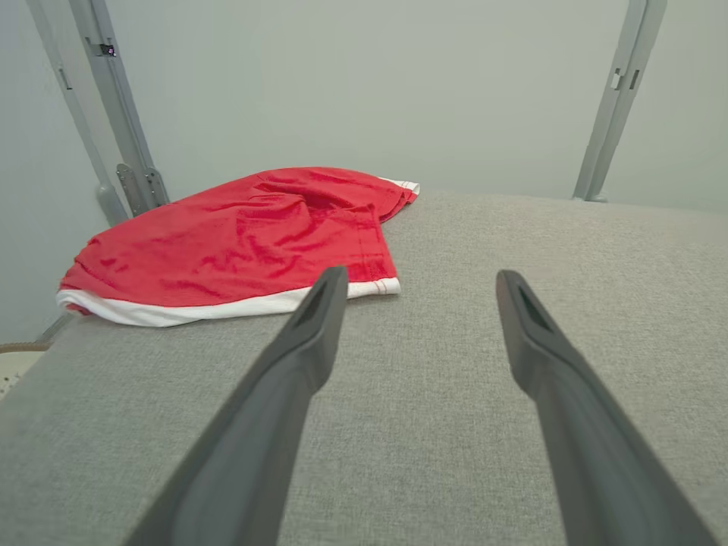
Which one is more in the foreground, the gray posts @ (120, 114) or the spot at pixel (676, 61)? spot at pixel (676, 61)
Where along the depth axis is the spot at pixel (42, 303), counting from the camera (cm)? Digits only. 67.7
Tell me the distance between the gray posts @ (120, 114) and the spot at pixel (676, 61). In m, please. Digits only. 1.103
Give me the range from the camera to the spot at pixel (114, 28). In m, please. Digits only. 0.720
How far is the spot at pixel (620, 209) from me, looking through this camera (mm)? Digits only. 442
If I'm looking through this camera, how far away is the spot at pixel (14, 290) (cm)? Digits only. 62.5
